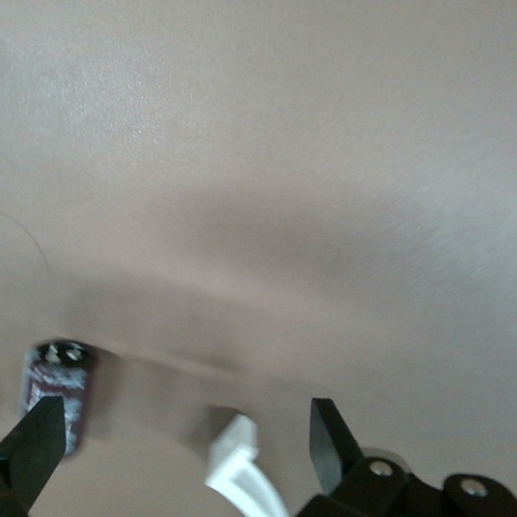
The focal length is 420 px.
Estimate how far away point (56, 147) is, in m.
0.177
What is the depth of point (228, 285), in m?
0.186
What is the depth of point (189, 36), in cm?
16.5
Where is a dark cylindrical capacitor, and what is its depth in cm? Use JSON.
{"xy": [60, 365], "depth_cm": 17.4}
